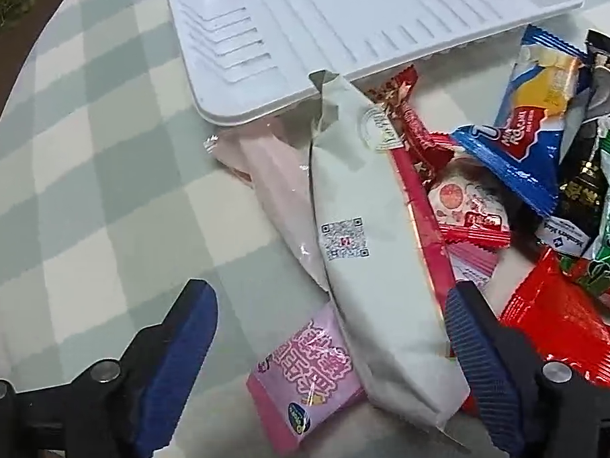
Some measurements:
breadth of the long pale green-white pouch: 4.1 cm
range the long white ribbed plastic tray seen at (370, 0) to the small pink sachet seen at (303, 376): 26.8 cm
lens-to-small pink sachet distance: 15.9 cm
